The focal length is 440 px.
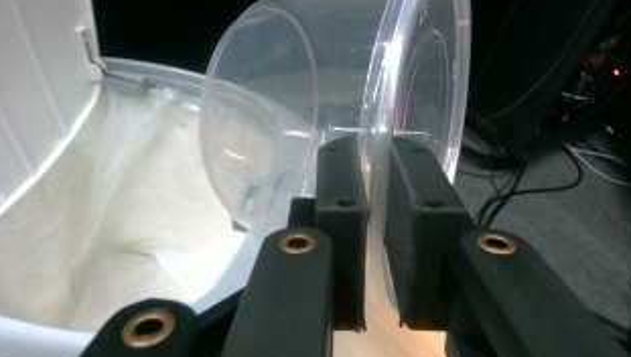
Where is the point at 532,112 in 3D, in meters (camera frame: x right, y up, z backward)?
(0.698, 0.213, -1.389)

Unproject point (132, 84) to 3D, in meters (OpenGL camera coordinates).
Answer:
(-0.117, 0.061, -0.281)

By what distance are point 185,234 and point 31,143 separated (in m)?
0.174

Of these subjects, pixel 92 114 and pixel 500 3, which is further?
pixel 500 3

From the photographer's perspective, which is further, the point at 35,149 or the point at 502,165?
the point at 502,165

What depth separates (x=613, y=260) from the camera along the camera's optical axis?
1.388 metres

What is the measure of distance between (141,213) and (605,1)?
123.3cm

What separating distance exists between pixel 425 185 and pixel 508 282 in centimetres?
2.7

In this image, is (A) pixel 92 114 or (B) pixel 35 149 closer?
(B) pixel 35 149

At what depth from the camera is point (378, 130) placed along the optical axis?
9.8 cm

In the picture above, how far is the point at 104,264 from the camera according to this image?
39.0cm

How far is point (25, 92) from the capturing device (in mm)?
227

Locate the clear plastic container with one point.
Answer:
(343, 116)

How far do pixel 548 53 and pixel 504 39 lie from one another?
0.130m

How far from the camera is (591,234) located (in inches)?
57.30

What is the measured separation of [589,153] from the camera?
1784mm

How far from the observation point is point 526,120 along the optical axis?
1423 mm

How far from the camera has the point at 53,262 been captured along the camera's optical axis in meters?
0.334
